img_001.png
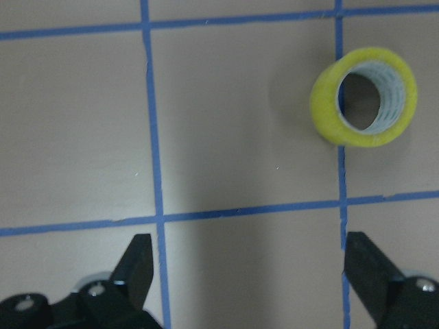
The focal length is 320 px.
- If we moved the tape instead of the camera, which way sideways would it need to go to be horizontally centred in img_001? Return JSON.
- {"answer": "left"}
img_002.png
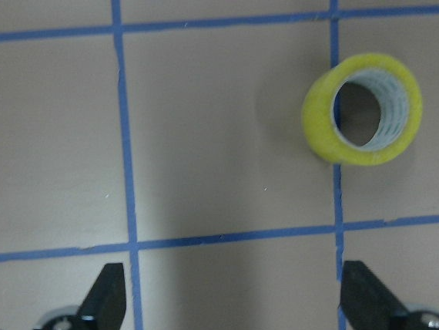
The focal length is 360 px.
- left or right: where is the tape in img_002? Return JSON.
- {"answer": "right"}
